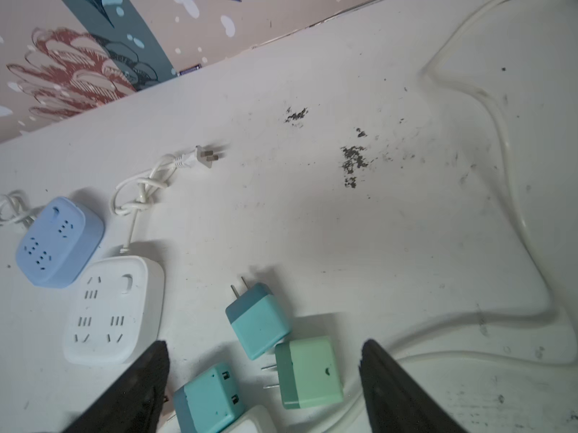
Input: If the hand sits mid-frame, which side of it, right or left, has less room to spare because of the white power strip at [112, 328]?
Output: left
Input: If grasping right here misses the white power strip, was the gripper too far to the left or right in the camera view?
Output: right
